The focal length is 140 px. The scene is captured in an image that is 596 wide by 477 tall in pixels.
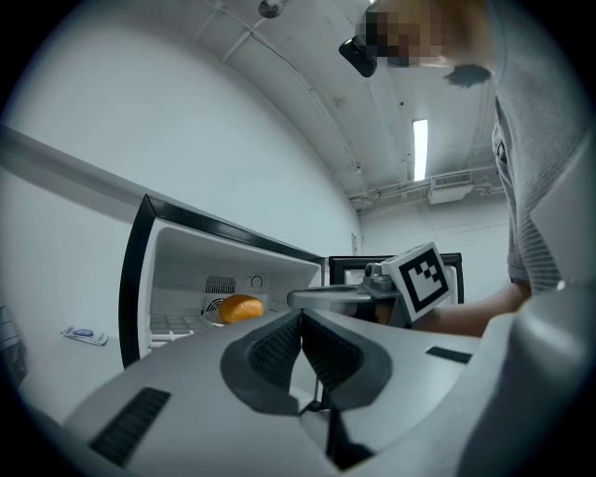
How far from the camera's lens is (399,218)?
285.2cm

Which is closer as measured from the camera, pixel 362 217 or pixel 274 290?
pixel 274 290

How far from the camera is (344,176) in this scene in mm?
2437

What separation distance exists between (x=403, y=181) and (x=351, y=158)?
152.4cm

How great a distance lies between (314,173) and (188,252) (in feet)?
6.166

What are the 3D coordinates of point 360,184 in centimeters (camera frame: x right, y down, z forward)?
(123.8, -106.1, 258.0)

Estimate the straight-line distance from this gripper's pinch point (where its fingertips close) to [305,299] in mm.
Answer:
38

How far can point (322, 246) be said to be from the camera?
1702mm

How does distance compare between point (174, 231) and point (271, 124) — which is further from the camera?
point (271, 124)

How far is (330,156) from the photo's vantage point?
2.076 m

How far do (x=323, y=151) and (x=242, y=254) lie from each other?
228.6cm

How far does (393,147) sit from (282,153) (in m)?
1.915

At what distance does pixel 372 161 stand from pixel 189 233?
2.849m

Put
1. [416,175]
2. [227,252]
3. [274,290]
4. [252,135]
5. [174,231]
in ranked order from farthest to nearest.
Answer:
[416,175] → [252,135] → [274,290] → [227,252] → [174,231]

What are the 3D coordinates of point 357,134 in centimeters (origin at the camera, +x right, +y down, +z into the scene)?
(88.9, -158.1, 177.3)

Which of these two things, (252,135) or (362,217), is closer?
(252,135)

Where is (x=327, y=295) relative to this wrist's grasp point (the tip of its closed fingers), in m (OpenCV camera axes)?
(0.023, 0.010, 0.035)

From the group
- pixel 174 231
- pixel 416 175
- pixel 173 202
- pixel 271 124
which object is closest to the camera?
pixel 174 231

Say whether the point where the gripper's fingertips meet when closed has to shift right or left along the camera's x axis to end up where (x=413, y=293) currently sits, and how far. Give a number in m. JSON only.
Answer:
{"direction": "right", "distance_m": 0.106}

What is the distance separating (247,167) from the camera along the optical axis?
3.145 feet

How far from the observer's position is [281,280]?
0.465 m

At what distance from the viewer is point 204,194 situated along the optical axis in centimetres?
69.9

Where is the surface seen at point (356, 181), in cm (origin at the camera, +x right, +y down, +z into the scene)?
(110.8, -109.9, 250.1)

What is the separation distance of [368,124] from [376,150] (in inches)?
19.95

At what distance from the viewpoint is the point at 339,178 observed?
97.95 inches

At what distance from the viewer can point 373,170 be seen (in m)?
2.335

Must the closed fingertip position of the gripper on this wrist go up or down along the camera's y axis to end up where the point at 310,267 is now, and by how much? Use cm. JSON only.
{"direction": "down", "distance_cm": 3.1}
